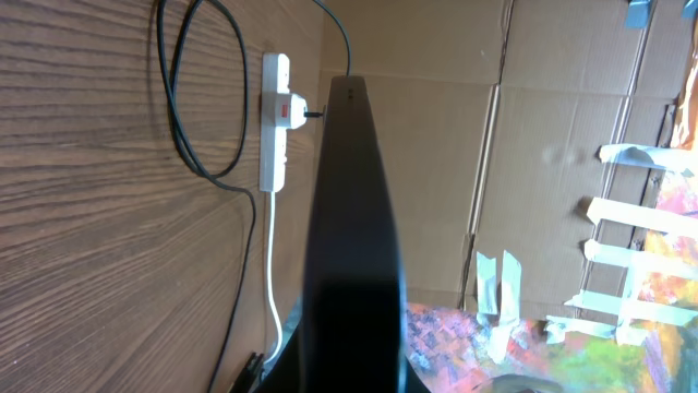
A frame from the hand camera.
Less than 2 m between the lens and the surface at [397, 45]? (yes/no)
yes
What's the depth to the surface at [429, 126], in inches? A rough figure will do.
36
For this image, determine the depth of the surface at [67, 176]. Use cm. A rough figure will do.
21
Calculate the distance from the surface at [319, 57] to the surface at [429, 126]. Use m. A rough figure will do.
0.32
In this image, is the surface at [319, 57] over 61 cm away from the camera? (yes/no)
yes
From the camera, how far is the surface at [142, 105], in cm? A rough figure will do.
27
